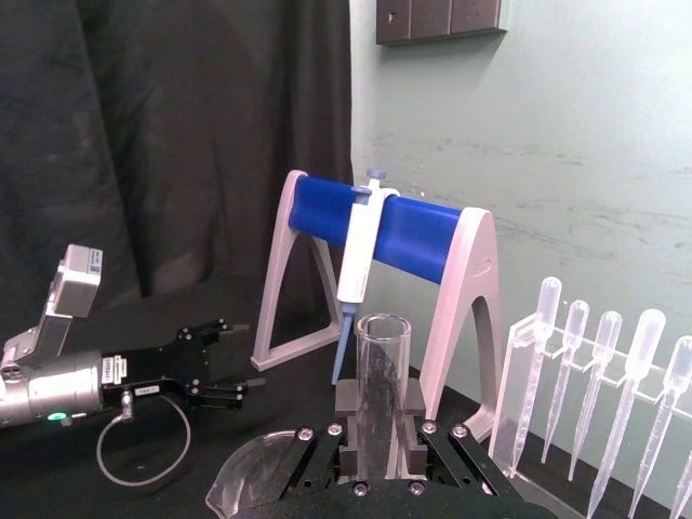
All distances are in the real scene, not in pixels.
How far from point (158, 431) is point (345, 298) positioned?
0.898 feet

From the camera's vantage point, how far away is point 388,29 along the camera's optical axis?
80.6 centimetres

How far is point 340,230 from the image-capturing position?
1.621 ft

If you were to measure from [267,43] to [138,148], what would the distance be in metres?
0.312

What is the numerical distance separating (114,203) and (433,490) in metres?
0.779

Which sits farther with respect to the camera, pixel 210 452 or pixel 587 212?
pixel 587 212

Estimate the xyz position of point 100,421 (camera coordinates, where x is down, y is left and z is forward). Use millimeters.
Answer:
(193, 294, 506)

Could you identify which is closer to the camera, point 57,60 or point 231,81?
point 57,60

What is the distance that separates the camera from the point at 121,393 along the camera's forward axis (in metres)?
0.395

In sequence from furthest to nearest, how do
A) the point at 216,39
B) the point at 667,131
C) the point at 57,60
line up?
the point at 216,39 > the point at 57,60 > the point at 667,131

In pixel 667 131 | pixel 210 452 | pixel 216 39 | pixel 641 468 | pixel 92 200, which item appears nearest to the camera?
pixel 641 468

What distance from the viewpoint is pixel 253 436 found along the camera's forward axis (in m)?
0.493

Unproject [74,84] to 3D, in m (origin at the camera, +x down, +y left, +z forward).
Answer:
(-0.267, 0.413, 0.641)

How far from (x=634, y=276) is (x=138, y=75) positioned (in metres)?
0.857

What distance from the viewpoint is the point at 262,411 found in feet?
1.749

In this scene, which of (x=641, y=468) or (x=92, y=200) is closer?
(x=641, y=468)

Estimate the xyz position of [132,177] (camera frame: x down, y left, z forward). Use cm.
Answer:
(-14.6, 37.8, 75.1)

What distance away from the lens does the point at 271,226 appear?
936 mm

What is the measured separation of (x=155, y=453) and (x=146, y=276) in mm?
435

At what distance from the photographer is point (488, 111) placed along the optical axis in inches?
29.23

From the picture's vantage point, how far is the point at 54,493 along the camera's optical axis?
416 millimetres

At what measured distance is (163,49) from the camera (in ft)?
2.357

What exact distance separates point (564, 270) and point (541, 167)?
180 millimetres
